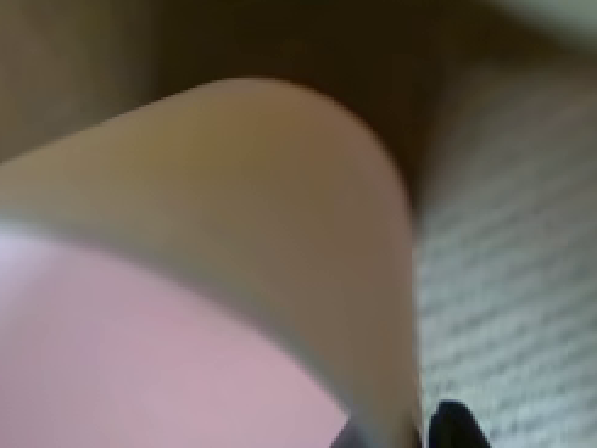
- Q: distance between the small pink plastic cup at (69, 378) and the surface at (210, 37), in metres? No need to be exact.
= 0.07
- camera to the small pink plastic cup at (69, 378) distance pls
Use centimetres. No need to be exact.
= 14
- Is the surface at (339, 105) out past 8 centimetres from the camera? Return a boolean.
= true
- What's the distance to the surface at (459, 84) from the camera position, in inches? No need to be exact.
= 6
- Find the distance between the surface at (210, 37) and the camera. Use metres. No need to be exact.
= 0.16
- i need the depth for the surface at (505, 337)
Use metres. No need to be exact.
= 0.16
